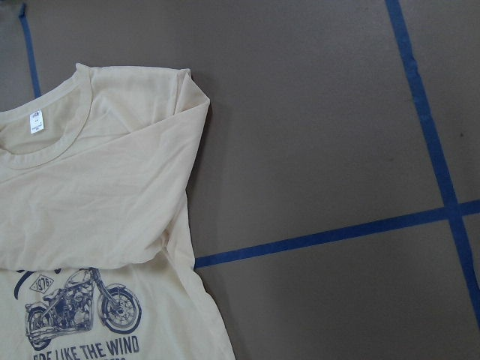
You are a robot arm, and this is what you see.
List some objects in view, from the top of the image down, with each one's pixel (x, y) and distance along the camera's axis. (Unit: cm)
1. blue tape: [22, 14]; 43.5 cm
2. blue tape: [431, 136]; 28.2 cm
3. blue tape: [438, 214]; 27.9 cm
4. cream t-shirt: [97, 257]; 37.4 cm

